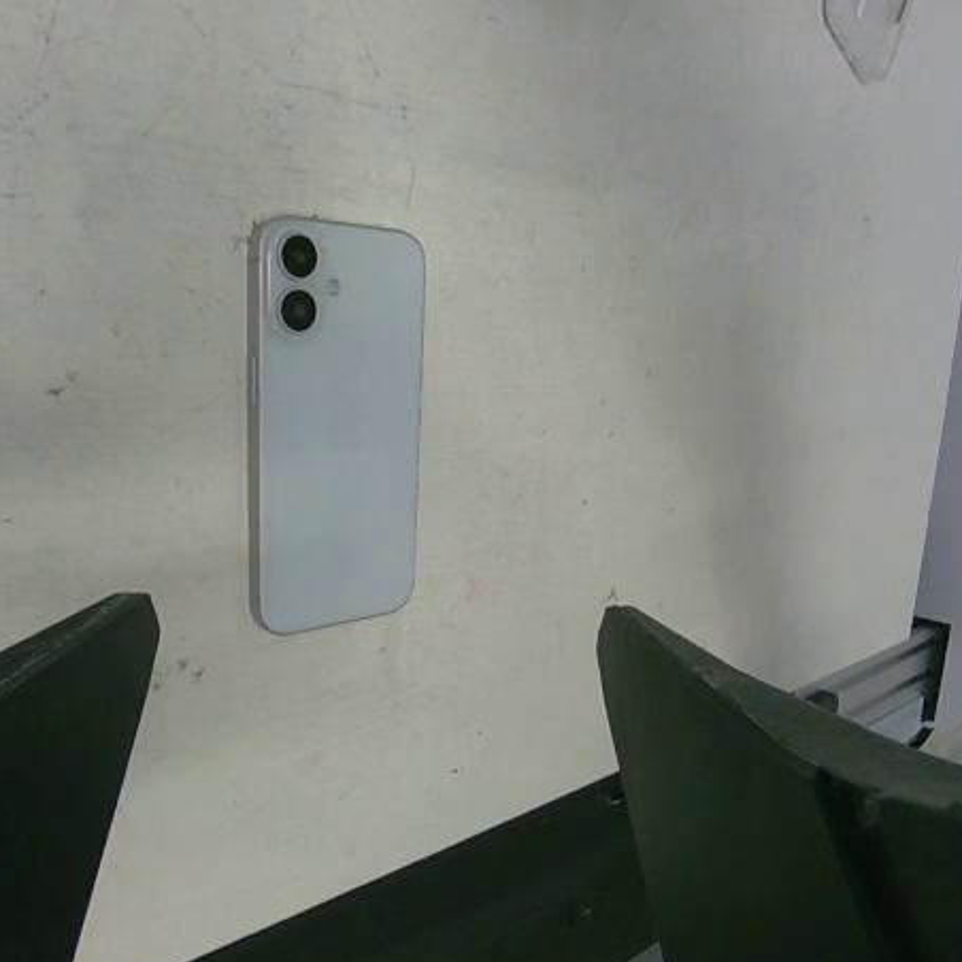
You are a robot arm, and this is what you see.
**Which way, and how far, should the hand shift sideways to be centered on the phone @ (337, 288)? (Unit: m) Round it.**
That's 0.02 metres to the left.

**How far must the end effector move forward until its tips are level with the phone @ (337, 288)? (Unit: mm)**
About 167 millimetres along the axis.

